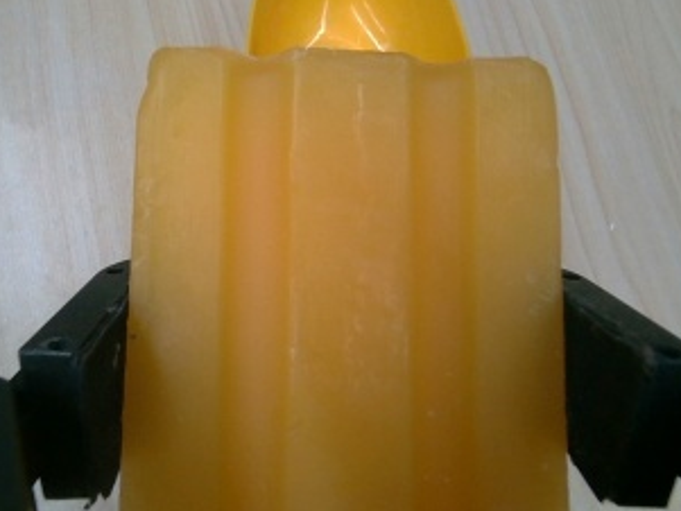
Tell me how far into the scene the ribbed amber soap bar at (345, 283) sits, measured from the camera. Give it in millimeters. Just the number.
73

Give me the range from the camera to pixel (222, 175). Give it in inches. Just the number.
2.9

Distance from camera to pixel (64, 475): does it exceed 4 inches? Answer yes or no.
No.

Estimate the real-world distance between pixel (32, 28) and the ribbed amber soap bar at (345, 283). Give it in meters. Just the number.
0.213

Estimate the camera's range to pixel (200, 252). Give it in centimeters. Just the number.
7.2

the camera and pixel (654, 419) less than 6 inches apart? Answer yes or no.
Yes.

